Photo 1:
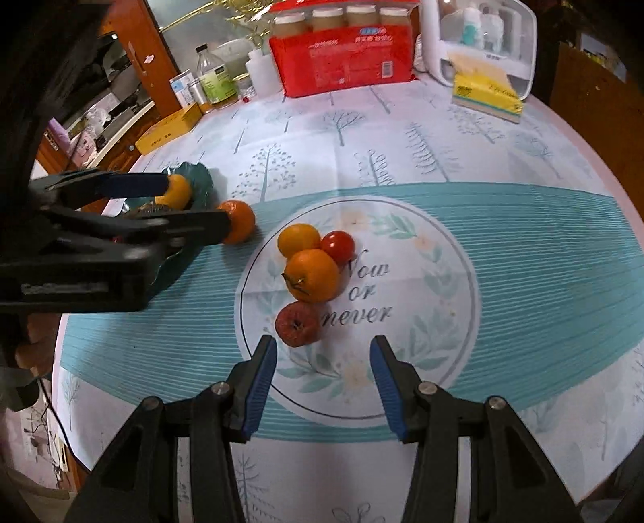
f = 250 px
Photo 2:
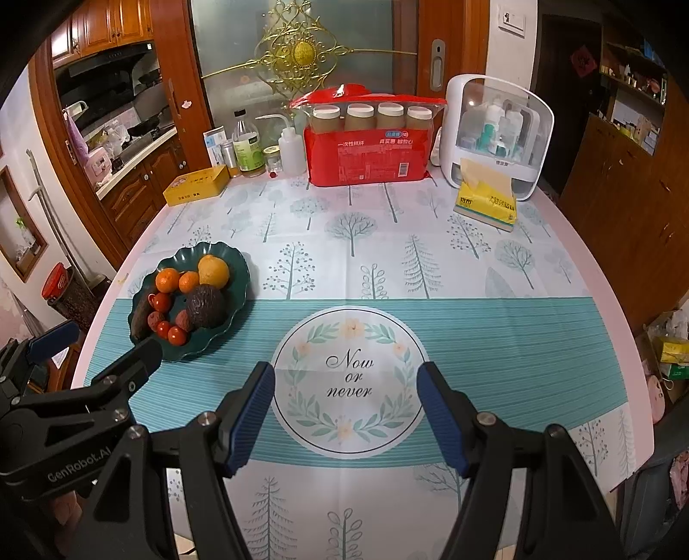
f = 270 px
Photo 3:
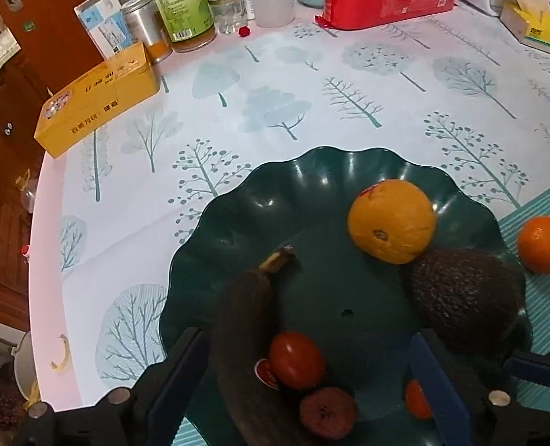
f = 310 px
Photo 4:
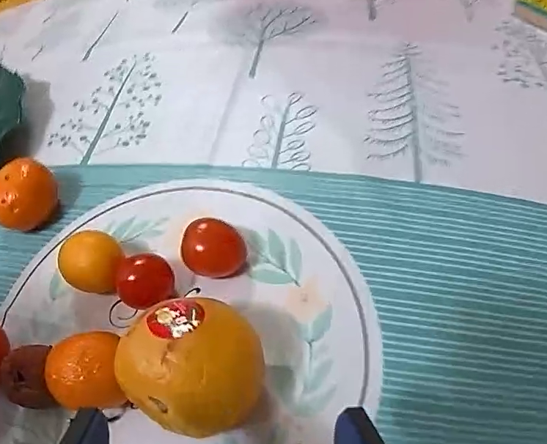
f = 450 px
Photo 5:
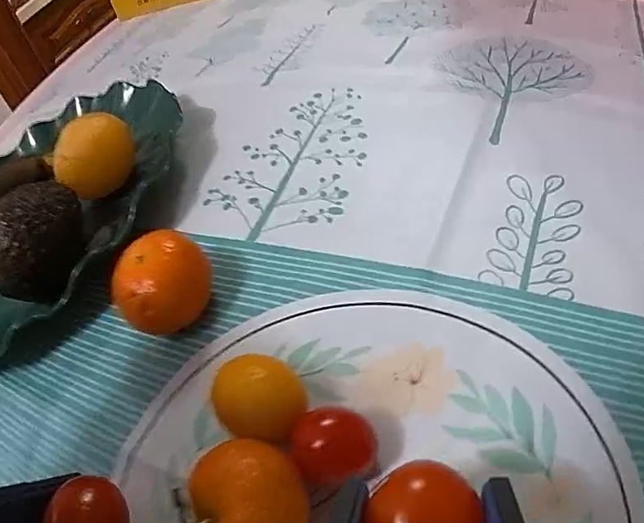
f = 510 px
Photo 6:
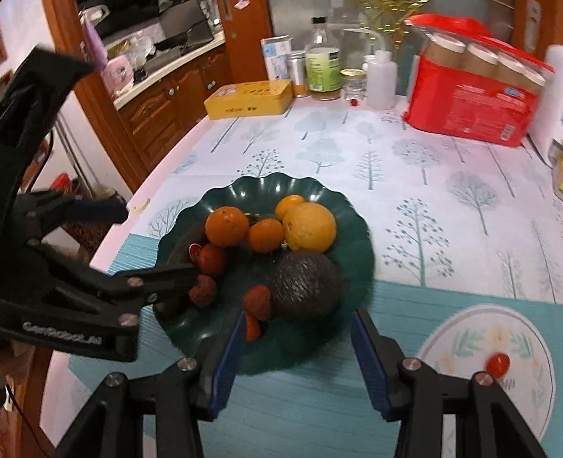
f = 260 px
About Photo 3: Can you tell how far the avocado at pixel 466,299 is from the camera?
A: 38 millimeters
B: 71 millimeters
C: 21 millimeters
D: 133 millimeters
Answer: D
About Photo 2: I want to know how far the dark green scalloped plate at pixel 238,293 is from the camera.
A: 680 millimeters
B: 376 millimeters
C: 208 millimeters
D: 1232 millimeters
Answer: B
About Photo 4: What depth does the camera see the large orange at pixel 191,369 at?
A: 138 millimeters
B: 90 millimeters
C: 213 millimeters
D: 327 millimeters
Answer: A
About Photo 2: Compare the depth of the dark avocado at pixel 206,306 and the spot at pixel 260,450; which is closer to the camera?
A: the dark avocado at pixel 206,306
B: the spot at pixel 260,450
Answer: B
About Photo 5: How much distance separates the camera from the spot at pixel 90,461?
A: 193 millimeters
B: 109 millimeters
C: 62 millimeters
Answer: A
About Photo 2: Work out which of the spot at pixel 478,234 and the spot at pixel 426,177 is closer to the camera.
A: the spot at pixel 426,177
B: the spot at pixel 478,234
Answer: B
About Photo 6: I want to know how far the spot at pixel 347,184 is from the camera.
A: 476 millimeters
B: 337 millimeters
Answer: B
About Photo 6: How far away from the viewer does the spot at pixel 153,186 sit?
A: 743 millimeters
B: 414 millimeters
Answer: B
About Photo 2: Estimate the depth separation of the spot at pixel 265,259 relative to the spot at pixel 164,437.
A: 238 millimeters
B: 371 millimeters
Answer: B
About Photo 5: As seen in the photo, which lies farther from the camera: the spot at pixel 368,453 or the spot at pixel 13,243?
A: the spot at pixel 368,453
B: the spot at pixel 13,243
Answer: B
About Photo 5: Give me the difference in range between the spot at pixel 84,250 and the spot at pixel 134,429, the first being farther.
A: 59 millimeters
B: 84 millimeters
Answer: A
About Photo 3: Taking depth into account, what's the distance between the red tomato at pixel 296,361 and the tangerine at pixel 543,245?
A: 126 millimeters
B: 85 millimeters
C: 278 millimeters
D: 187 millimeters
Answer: D
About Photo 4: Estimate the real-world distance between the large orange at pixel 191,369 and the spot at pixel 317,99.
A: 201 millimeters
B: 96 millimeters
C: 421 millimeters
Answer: A
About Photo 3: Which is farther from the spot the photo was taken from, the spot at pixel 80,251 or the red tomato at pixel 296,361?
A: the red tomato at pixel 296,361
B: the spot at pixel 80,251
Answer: B
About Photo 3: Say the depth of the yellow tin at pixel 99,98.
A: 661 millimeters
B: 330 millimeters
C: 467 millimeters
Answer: B
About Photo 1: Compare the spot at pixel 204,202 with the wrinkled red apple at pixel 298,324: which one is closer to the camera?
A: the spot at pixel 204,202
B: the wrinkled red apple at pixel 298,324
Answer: B
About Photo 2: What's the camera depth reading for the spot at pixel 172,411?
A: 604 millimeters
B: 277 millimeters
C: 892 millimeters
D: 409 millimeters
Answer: B
